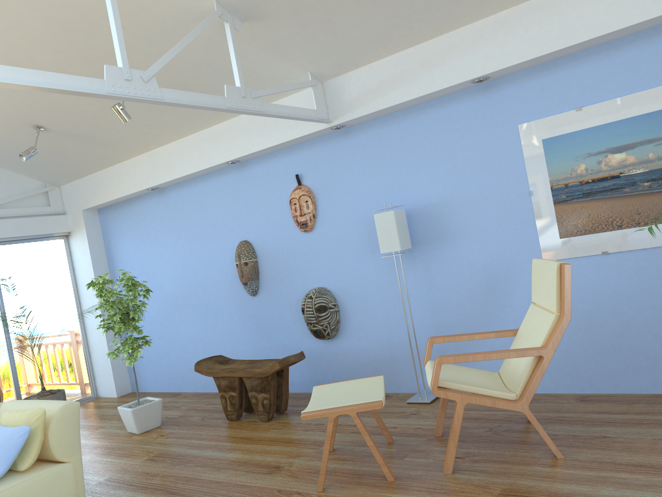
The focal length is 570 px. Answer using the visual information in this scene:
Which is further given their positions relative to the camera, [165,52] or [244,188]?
[244,188]

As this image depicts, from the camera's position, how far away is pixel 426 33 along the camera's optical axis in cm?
390

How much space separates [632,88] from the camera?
137 inches

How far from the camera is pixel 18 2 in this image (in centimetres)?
375

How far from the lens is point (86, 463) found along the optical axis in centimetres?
434

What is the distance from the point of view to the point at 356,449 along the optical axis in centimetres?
358

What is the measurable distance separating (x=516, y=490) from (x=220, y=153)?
376 centimetres

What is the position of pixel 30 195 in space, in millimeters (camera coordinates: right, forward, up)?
(-3416, 6522, 599)

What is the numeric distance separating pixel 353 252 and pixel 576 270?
1744 mm

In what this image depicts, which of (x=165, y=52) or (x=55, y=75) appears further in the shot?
(x=165, y=52)

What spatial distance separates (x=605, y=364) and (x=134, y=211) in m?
4.91

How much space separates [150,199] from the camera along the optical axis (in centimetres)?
620

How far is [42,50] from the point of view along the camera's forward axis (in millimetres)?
4251

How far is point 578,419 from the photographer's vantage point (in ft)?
11.2

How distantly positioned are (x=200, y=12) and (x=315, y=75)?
1002 millimetres

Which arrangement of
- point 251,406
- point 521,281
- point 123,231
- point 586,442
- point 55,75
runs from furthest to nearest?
point 123,231
point 251,406
point 521,281
point 586,442
point 55,75

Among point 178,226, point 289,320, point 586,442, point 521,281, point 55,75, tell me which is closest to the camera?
point 55,75

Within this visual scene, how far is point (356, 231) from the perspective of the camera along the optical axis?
186 inches

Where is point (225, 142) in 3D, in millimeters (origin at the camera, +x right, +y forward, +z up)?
(-950, 5187, 956)

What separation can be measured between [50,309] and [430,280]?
15.0 feet

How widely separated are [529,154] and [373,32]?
4.39ft

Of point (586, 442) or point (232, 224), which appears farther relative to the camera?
point (232, 224)

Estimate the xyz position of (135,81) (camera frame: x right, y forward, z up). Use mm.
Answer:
(-1045, 3063, 893)
